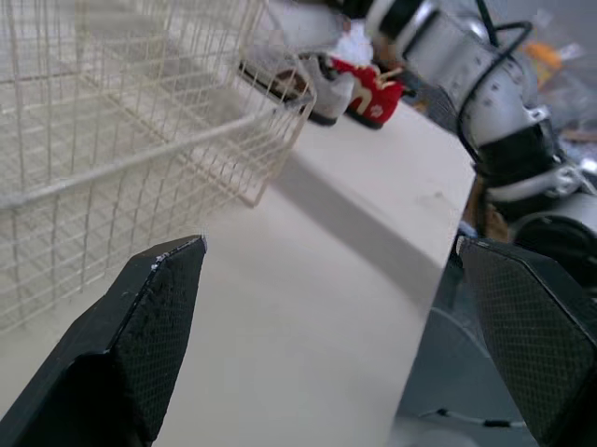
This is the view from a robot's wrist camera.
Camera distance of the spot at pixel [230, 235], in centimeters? 27.9 cm
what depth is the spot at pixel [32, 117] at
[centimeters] 27.0 cm
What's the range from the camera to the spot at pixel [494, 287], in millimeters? 85 mm
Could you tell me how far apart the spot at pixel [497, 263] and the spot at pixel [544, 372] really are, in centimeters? 2.5 cm
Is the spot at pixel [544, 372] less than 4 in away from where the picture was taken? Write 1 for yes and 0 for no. 1
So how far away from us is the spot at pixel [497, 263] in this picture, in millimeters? 85 mm
